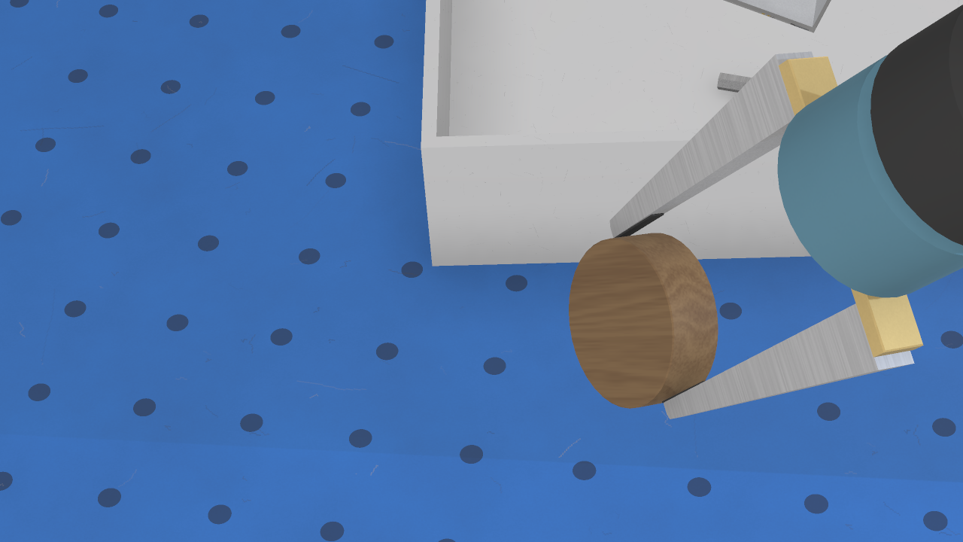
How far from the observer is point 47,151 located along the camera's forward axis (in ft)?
3.395

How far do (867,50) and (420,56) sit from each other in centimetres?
21.4

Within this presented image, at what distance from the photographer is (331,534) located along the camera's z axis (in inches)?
34.81

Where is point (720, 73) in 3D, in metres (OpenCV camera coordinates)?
(0.112, -0.093, 1.034)

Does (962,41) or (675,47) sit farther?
(675,47)

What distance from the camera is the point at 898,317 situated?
2.273ft

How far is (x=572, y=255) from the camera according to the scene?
0.970 m

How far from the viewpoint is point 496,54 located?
3.477 ft

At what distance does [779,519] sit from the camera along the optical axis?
2.883ft

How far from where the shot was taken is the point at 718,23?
3.500 feet

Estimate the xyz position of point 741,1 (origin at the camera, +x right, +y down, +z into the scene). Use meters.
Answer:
(0.118, -0.122, 0.998)

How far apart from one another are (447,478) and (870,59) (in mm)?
309

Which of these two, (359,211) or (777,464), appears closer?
(777,464)

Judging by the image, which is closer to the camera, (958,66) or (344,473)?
(958,66)

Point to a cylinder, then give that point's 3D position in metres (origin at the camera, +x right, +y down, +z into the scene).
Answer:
[642,319], at (0.057, 0.017, 0.782)

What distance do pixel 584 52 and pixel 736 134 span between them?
0.330 metres

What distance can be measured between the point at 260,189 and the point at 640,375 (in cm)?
28.6

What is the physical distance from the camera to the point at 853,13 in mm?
1067
